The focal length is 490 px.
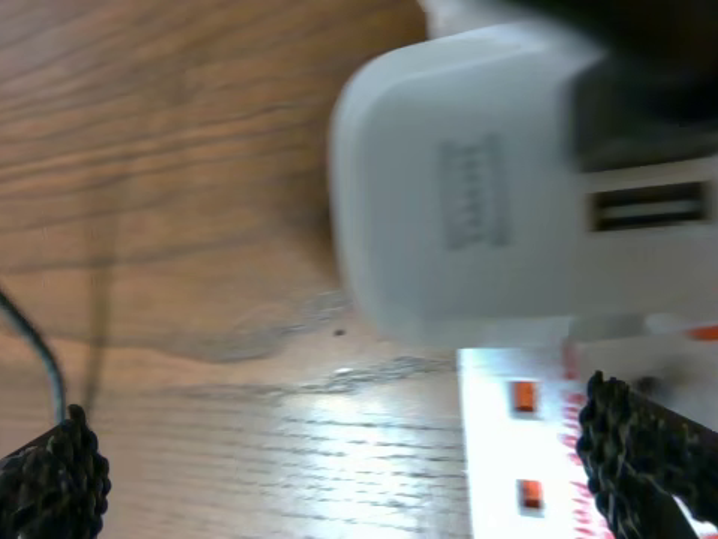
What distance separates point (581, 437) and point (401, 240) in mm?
59

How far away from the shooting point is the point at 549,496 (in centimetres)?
10.7

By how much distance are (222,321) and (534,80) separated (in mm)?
121

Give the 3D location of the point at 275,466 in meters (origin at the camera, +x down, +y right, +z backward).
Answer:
(0.064, -0.027, -0.157)

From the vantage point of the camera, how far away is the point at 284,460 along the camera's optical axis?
156 mm

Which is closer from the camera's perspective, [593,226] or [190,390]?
[593,226]

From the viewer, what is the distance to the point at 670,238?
0.064 meters

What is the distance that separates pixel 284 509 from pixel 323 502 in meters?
0.015

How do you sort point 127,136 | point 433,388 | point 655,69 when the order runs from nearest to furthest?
1. point 655,69
2. point 433,388
3. point 127,136

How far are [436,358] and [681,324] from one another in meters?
0.073

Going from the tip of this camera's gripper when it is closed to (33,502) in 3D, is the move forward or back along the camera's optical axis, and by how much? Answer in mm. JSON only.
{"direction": "back", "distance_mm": 22}

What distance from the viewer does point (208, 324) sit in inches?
6.25

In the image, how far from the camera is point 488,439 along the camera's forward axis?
110 mm

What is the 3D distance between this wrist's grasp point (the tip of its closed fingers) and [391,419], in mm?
52

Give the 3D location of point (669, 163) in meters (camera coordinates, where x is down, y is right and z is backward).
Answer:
(-0.013, 0.039, -0.063)

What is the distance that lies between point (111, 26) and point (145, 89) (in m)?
0.025

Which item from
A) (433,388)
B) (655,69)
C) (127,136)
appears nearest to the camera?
(655,69)

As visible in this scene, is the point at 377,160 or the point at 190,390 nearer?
the point at 377,160

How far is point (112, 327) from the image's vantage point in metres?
0.172

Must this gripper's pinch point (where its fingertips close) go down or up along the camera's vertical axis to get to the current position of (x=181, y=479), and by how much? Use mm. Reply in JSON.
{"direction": "down", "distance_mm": 42}

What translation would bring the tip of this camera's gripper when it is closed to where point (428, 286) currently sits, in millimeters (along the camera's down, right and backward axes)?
(-32, 18, 19)

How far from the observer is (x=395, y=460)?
14.4 cm

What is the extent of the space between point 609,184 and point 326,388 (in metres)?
0.104

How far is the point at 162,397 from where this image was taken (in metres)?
0.169

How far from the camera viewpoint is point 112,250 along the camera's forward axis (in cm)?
16.7

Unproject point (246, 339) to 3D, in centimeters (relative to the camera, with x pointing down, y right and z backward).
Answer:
(2.3, -3.7, -15.5)

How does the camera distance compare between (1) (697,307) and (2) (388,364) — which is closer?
(1) (697,307)
